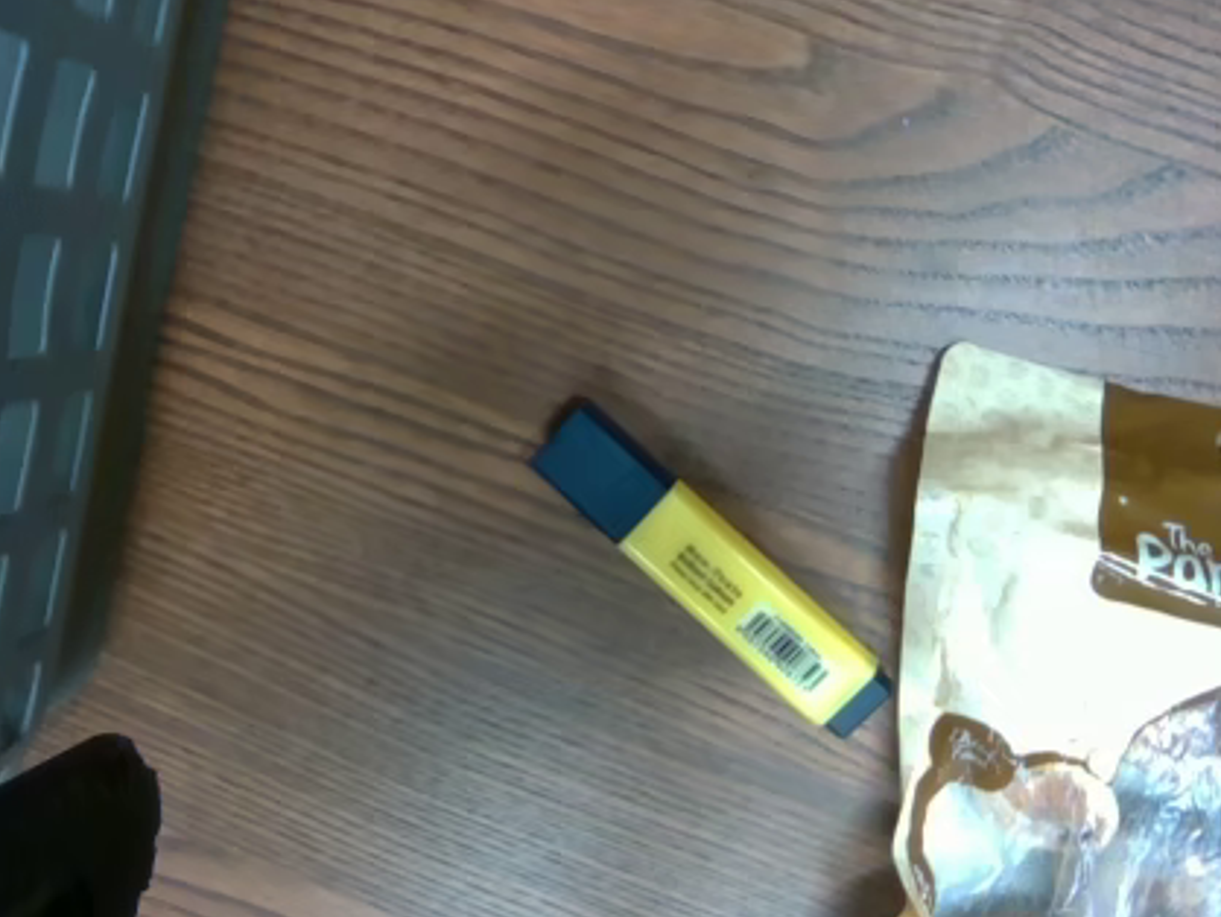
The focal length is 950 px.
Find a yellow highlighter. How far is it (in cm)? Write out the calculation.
Location: (600, 468)
Endpoints: (557, 429), (870, 714)
Size in pixels = √((870 - 557)² + (714 - 429)²) = 423 px
Real size ≈ 11.5 cm
Distance = focal length × real size / size in pixels = 950 × 11.5 / 423 = 25.8 cm
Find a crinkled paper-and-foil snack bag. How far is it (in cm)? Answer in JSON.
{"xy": [1210, 576], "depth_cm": 22.3}
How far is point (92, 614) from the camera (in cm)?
27.4
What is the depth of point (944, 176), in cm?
25.0
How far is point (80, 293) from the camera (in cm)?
21.2
